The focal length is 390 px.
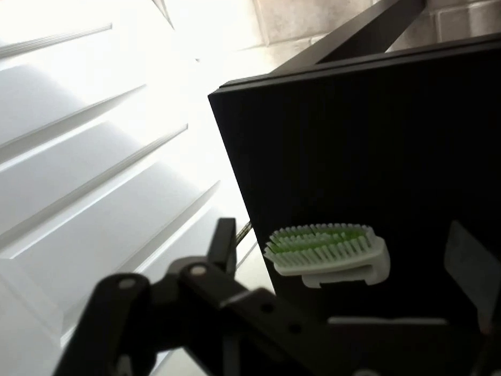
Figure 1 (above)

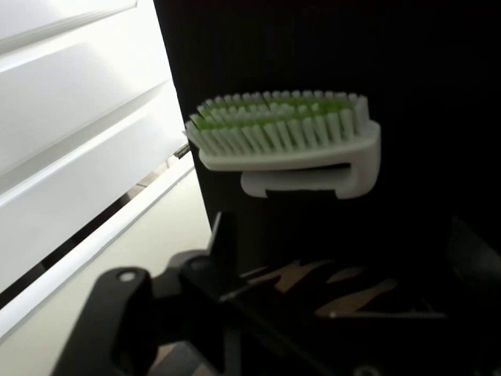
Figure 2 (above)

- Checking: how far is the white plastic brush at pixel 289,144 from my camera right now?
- Approximately 19.7 cm
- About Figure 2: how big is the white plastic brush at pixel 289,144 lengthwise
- Approximately 10.3 cm
